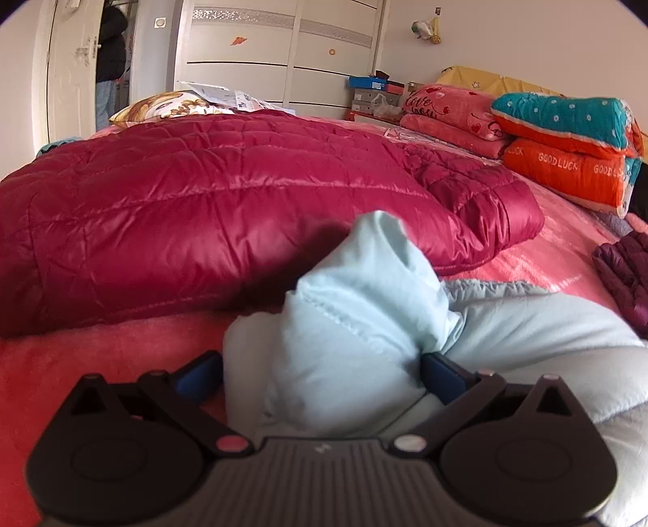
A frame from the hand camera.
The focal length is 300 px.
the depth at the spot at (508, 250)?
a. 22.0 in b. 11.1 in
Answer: b
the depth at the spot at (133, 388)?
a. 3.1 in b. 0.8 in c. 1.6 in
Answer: a
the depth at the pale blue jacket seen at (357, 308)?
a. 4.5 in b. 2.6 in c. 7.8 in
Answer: a
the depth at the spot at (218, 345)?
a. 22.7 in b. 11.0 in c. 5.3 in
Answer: c
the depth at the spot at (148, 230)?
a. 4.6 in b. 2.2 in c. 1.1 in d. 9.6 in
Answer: a
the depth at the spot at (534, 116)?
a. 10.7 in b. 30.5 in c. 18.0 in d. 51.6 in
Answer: b
